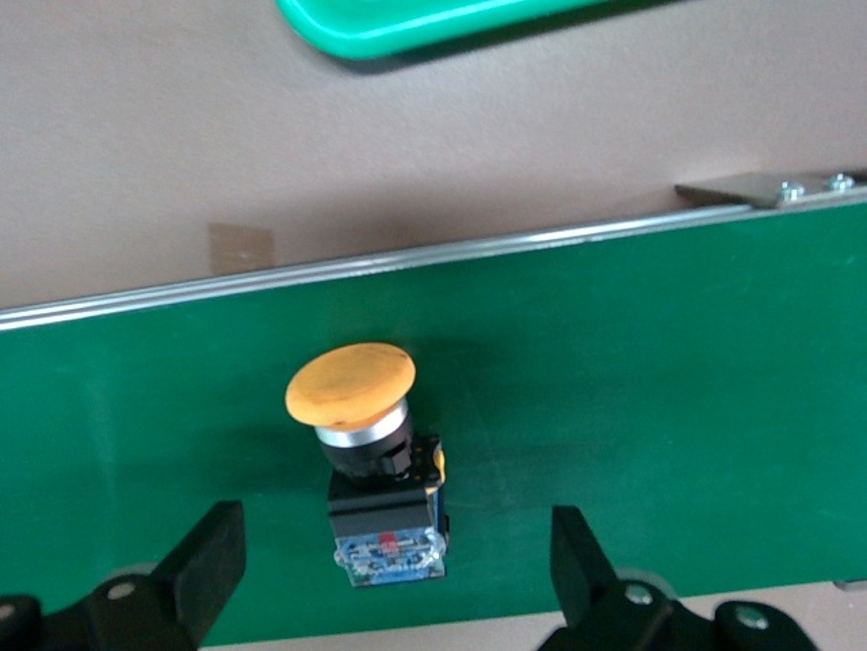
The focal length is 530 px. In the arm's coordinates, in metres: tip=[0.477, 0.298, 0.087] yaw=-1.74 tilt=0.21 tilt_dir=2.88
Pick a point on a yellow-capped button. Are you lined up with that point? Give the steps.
Yellow-capped button: pixel (369, 461)
Going straight down, the gripper lands at: (402, 518)
Offset right in the image: about -0.008 m
Offset up in the image: about 0.024 m
Image right, in the arm's axes = (cos(yaw), sin(yaw)) = (cos(-1.74), sin(-1.74)) = (-0.168, -0.986)
Image up, in the arm's axes = (-sin(yaw), cos(yaw)) = (0.986, -0.168)
Move = offset right * image right + offset up * image up = -0.008 * (-0.168, -0.986) + 0.024 * (0.986, -0.168) = (0.025, 0.004) m
Target = tip + move = (0.477, 0.298) + (0.025, 0.004) = (0.502, 0.302) m
Length of the move = sqrt(0.025^2 + 0.004^2) = 0.025 m
Lined up (within 0.02 m)? 0.025 >= 0.02, so no
